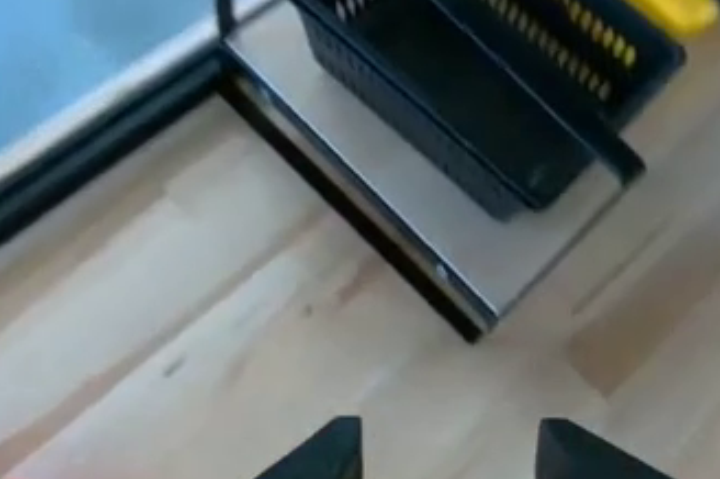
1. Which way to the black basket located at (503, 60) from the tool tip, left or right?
I'd say right.
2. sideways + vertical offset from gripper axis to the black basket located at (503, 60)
Shift 0.9 in to the right and 2.3 in up.
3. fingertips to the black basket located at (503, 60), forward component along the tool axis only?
That'd be 5.4 in.
